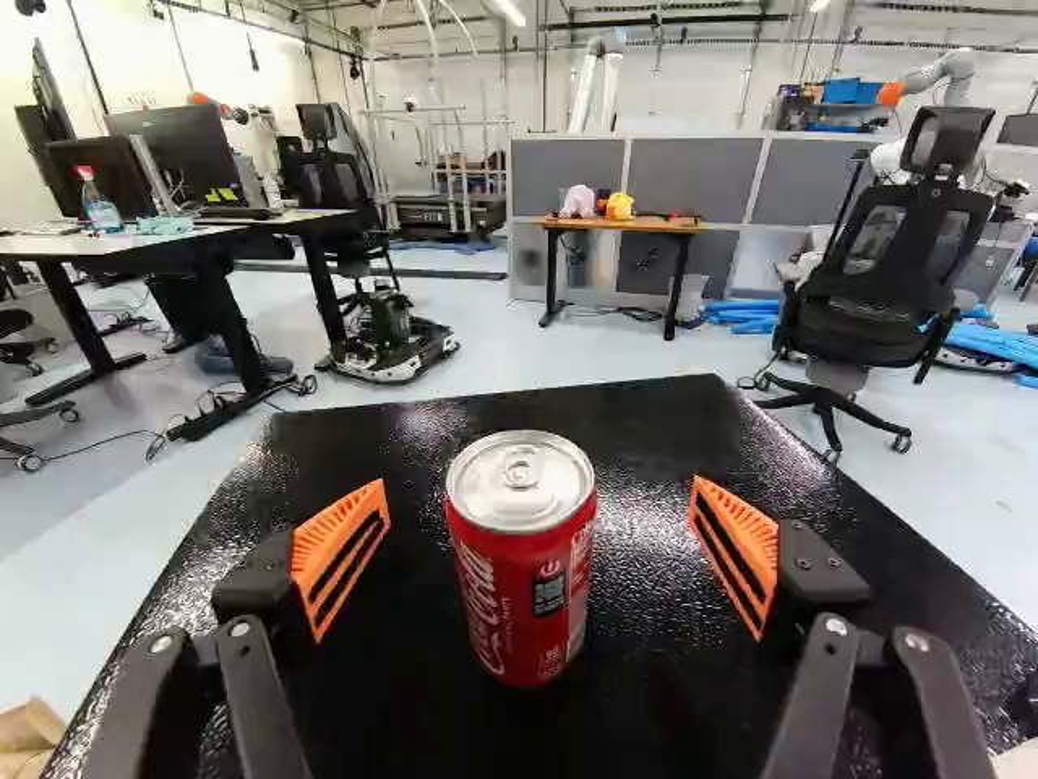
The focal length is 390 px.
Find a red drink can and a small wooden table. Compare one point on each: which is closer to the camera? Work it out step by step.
Red drink can: at (524, 559), depth: about 12.9 cm
Small wooden table: at (625, 223), depth: about 231.3 cm
Depths: 12.9 < 231.3
Closer to the camera: red drink can
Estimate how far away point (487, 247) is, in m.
5.145
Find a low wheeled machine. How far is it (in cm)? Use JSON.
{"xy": [386, 336], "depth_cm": 210.6}
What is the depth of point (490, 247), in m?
5.146
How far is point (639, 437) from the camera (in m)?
0.341
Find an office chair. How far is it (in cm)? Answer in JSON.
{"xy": [876, 266], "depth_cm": 131.7}
